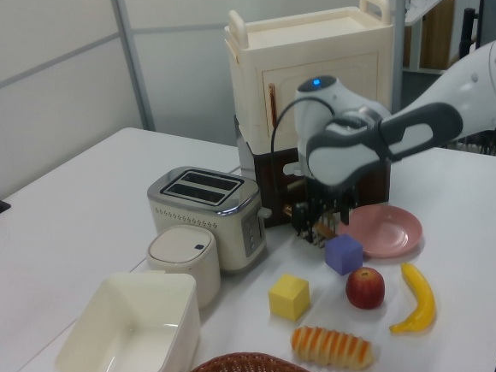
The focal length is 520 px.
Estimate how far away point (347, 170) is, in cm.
78.9
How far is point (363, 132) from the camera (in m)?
0.757
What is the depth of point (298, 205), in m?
1.014
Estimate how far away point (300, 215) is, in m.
1.012
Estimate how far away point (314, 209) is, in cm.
102.5
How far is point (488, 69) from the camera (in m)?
0.656
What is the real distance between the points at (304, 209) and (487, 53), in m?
0.464
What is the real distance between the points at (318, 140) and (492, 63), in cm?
26.7
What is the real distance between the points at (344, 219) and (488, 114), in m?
0.474
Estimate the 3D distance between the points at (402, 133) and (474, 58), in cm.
13.1
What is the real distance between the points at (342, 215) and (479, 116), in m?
0.463
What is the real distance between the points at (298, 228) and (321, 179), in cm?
22.8
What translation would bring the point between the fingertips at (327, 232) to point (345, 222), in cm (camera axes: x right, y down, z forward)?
3.9, -1.9, 0.8
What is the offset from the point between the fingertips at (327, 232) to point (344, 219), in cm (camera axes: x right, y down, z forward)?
3.7, -2.7, 0.5
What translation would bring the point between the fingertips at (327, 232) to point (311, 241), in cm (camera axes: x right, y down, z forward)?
-3.4, 1.7, -2.7
